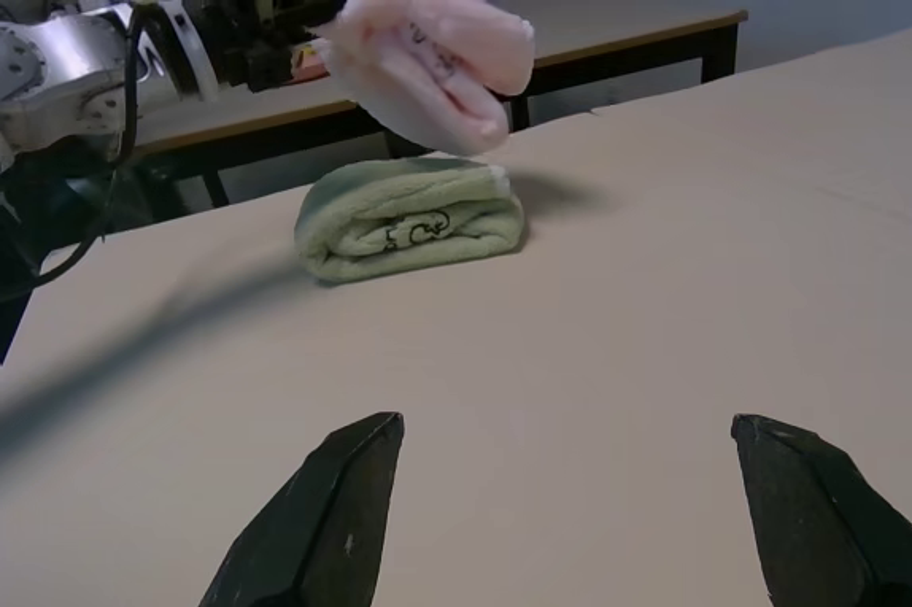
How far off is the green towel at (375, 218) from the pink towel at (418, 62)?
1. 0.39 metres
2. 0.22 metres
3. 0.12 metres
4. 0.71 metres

3. 0.12 metres

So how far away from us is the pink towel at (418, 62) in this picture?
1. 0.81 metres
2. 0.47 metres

2. 0.47 metres

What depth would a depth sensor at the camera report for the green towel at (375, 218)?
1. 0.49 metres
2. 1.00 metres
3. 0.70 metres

1. 0.49 metres

